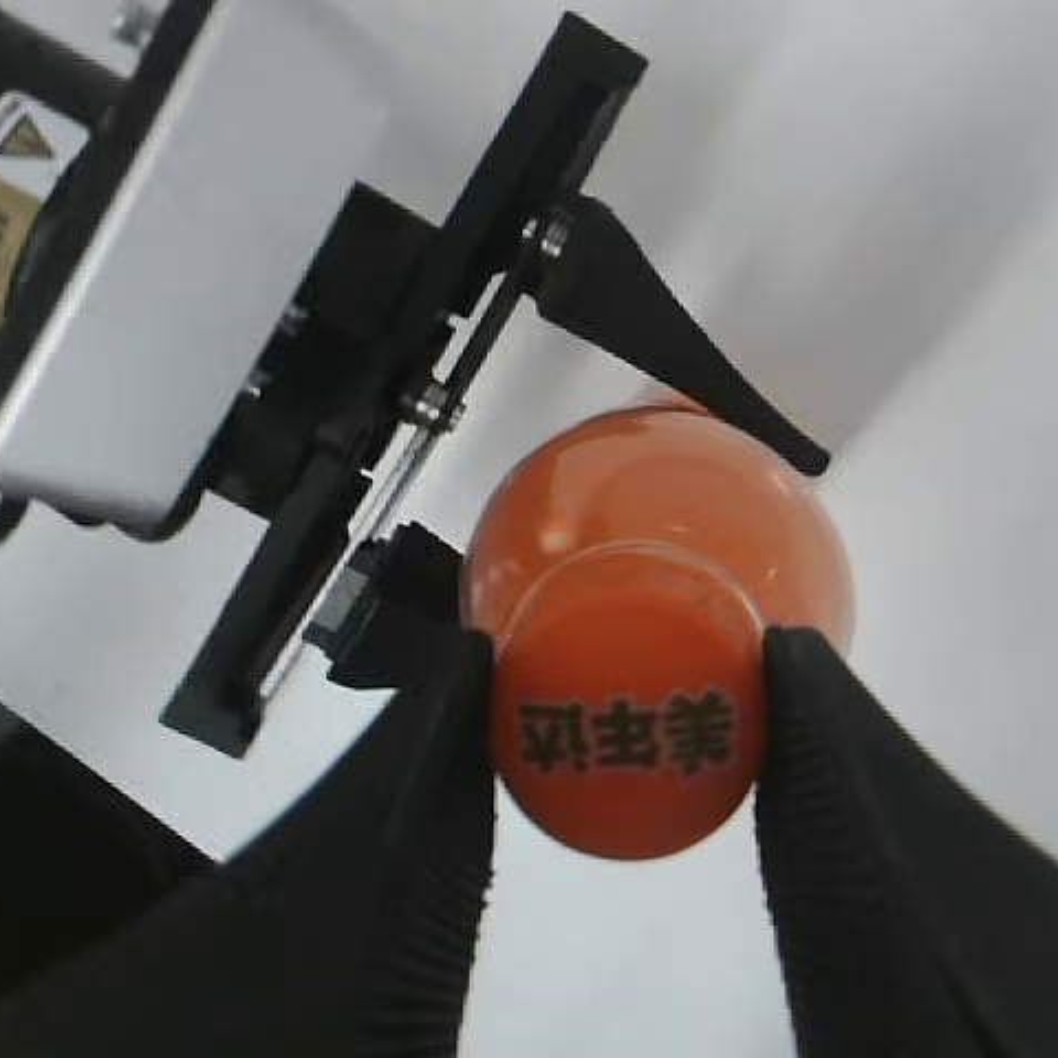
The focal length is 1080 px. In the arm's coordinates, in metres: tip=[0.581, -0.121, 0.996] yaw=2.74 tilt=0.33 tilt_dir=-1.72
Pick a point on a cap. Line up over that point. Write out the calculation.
Cap: at (624, 739)
Spot straight below the gripper: (631, 714)
Offset right in the image ≈ 0.000 m
Offset up in the image ≈ 0.000 m
Image right, in the arm's axes = (cos(yaw), sin(yaw)) = (cos(2.74), sin(2.74)) = (-0.920, 0.391)
Image up, in the arm's axes = (-sin(yaw), cos(yaw)) = (-0.391, -0.920)
Move = offset right × image right + offset up × image up = 0.000 × (-0.920, 0.391) + 0.000 × (-0.391, -0.920) = (0.000, 0.000) m
New position = tip + move = (0.581, -0.121) + (0.000, 0.000) = (0.581, -0.121) m
Distance to move = √(0.000² + 0.000²) = 0.000 m
Already lined up (within 0.02 m)? 0.000 < 0.02, so yes
